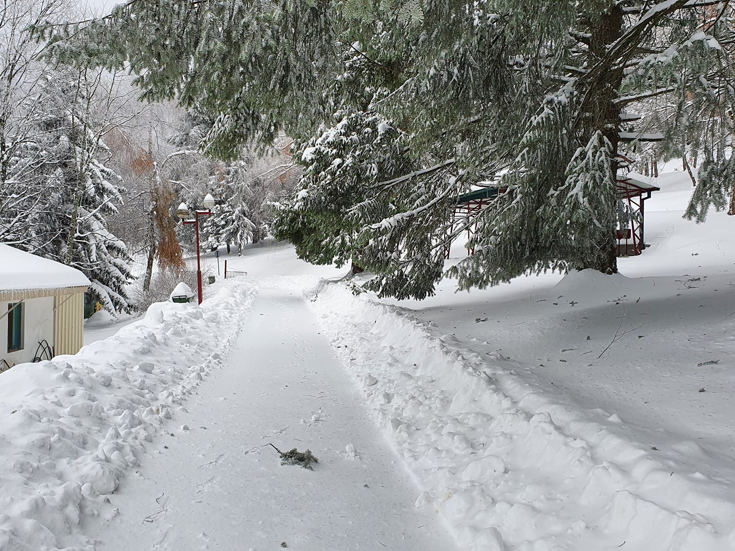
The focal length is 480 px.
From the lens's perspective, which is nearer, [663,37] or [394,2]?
[394,2]

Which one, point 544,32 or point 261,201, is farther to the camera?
point 261,201

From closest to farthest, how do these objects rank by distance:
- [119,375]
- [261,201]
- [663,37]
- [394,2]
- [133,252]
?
[394,2] → [119,375] → [663,37] → [133,252] → [261,201]

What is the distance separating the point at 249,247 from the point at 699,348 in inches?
1800

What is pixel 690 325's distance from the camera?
20.2 ft

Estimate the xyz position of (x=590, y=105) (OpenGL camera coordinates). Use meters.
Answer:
(2.81, 2.16, -6.33)

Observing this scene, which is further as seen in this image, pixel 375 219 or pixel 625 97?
pixel 375 219

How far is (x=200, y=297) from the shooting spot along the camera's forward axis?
48.4 feet

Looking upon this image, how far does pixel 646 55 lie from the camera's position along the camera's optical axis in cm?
689

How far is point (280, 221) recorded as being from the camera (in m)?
14.2

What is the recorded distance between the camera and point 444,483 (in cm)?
359

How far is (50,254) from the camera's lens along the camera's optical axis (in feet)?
53.0

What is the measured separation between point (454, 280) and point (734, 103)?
31.7 ft

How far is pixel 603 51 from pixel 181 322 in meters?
8.07

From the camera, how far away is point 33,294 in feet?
26.4

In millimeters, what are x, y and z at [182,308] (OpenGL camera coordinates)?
(-4131, -739, -10357)

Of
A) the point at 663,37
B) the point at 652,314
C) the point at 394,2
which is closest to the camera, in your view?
the point at 394,2

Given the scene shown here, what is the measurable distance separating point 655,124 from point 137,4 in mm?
9927

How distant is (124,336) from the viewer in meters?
6.99

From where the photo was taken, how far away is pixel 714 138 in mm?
8122

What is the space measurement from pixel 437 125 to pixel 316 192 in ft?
14.8

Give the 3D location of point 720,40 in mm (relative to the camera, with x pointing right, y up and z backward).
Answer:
(4945, 3309, -7175)

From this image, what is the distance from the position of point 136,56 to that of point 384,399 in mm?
4734
